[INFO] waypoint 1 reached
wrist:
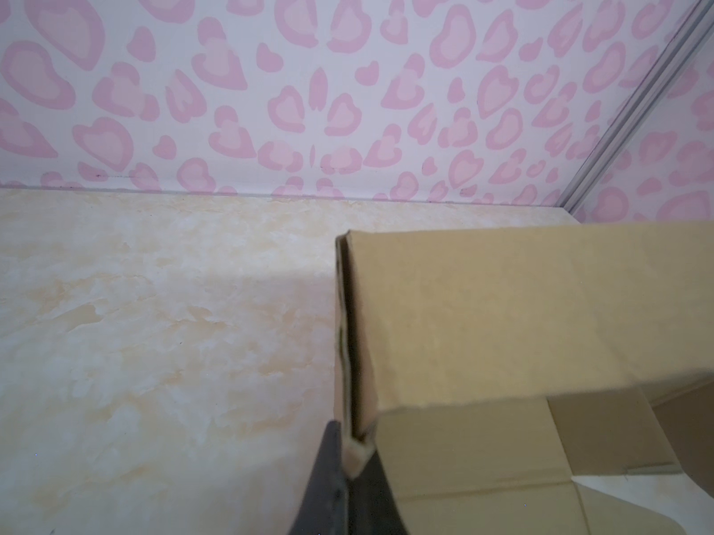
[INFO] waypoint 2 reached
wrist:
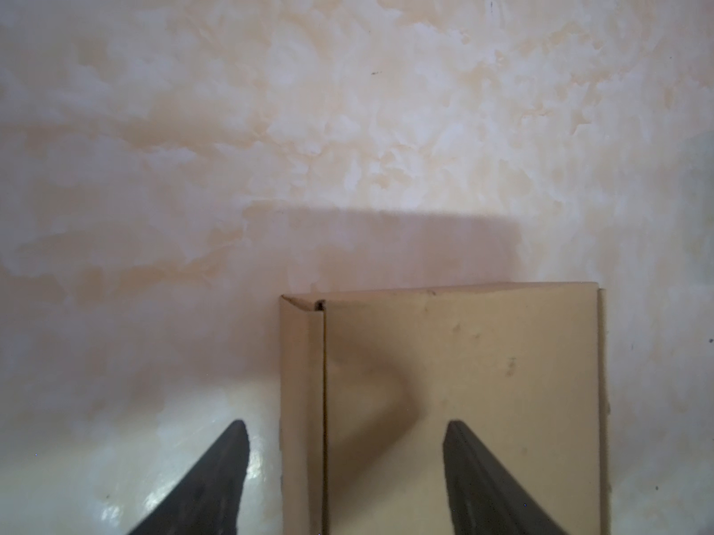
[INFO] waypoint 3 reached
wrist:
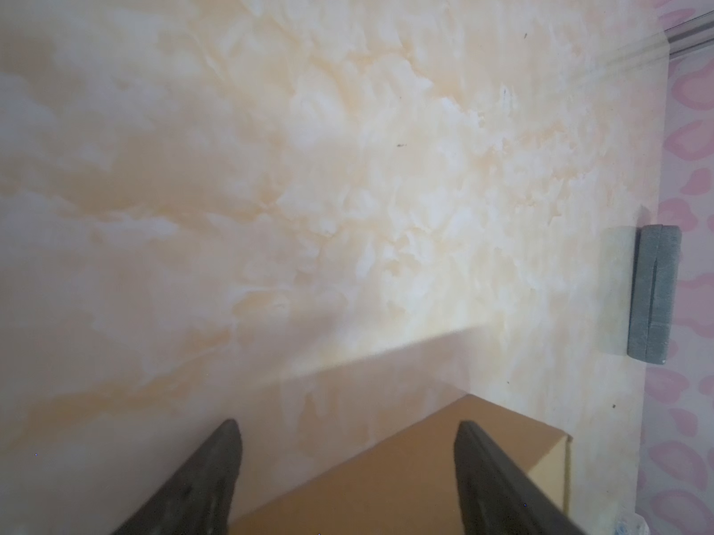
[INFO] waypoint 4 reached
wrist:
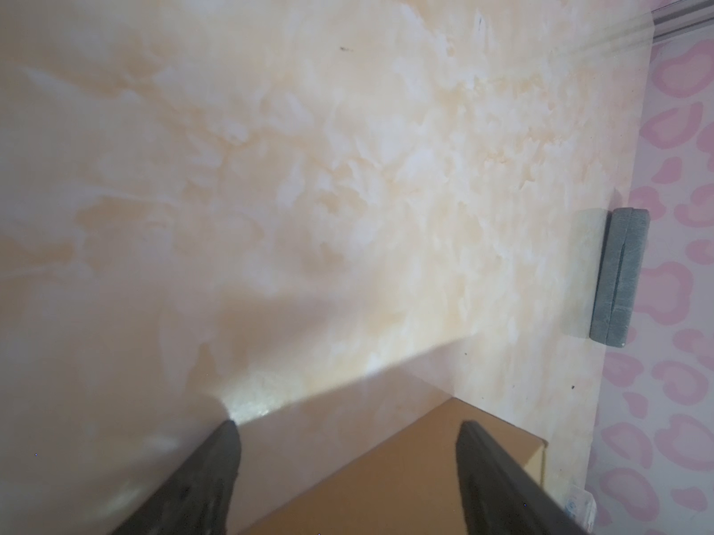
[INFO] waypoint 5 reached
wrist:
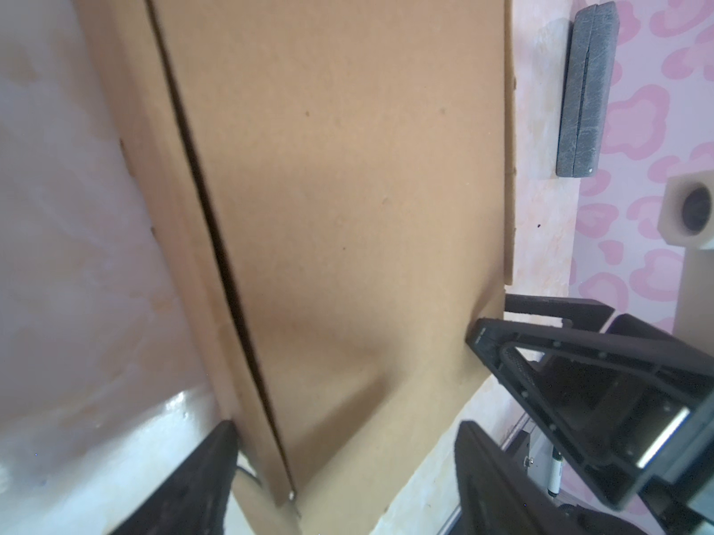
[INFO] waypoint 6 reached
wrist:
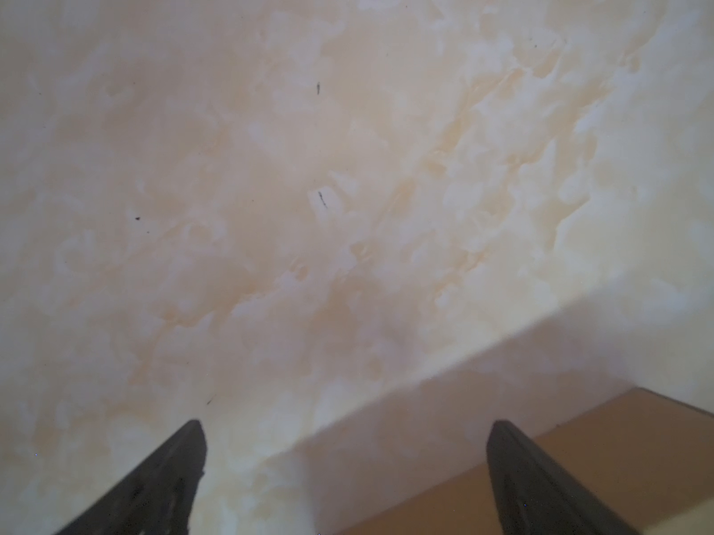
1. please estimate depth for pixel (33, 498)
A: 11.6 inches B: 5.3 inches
B
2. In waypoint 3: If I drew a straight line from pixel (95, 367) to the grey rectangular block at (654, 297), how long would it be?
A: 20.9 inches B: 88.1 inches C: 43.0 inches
A
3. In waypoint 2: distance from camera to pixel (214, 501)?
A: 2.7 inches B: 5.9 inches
A
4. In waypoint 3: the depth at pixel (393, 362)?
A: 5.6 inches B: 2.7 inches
A
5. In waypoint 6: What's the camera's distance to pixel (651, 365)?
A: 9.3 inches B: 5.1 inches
B
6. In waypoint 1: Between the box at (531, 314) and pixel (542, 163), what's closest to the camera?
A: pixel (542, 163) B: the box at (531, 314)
B
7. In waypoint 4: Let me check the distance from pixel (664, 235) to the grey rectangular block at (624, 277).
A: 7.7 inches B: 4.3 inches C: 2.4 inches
A
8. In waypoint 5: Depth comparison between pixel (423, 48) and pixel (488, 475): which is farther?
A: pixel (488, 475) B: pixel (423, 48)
B
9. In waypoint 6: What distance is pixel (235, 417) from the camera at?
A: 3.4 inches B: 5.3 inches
B
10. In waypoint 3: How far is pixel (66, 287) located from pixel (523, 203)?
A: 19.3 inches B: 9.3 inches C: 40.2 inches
B
